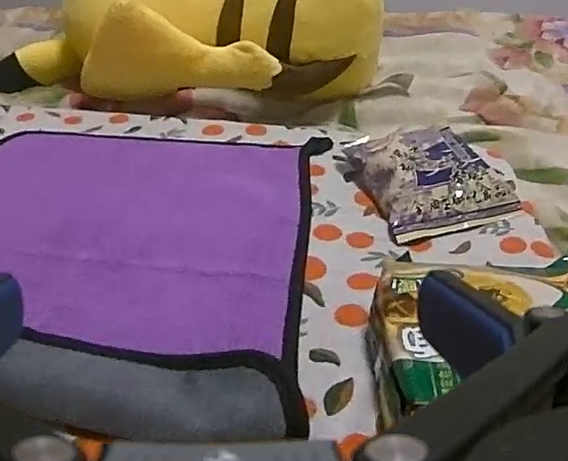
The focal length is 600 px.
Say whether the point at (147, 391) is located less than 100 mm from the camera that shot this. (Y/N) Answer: N
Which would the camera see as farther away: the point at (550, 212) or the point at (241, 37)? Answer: the point at (241, 37)
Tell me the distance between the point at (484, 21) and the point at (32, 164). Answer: 756 mm
